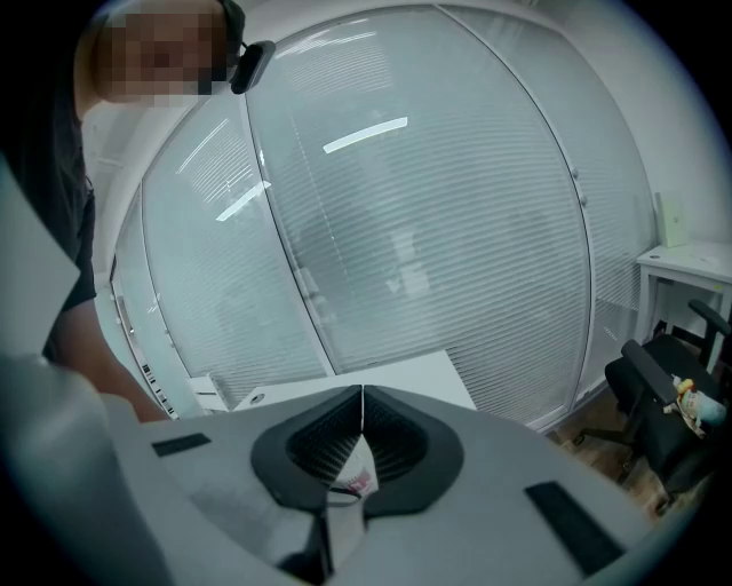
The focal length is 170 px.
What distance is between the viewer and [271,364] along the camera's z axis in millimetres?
615

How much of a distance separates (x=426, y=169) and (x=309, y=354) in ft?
2.289

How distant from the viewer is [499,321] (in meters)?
0.476

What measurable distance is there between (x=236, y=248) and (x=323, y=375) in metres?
0.563

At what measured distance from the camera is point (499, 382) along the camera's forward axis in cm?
51.3

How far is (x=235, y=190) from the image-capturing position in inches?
19.28

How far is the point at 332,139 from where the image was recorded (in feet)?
1.405

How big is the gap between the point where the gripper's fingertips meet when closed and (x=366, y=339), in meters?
0.449

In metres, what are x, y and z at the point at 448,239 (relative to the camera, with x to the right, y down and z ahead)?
(0.234, -0.160, 0.454)

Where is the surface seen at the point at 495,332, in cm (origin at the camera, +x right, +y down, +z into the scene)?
(42.1, 11.9, 48.4)

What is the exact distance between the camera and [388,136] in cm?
40.8

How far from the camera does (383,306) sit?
0.519 metres

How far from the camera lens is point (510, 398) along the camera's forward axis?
51.6cm

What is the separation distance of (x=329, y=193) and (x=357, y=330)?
428 mm

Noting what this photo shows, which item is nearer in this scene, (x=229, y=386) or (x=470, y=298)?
(x=470, y=298)

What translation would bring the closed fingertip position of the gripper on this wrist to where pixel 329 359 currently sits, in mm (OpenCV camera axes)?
(-120, 168, 467)

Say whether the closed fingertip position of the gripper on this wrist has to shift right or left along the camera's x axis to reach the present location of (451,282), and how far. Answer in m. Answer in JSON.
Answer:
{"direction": "right", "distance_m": 0.254}

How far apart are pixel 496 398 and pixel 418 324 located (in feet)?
1.541

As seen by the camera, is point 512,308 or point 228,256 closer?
point 512,308

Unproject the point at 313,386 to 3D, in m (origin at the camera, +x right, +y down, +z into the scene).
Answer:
(-0.179, 0.306, 0.538)

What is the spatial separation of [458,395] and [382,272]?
0.367 m

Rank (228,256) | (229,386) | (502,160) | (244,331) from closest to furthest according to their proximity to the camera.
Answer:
(502,160) → (228,256) → (244,331) → (229,386)

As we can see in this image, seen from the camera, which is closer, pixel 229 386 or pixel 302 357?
pixel 302 357

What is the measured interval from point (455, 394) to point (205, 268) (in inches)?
37.93

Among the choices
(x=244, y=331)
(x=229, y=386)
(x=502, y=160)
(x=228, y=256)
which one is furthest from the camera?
(x=229, y=386)

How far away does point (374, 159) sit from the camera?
0.431 meters

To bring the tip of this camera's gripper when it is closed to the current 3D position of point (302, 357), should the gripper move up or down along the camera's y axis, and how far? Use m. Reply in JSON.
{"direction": "down", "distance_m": 0.170}
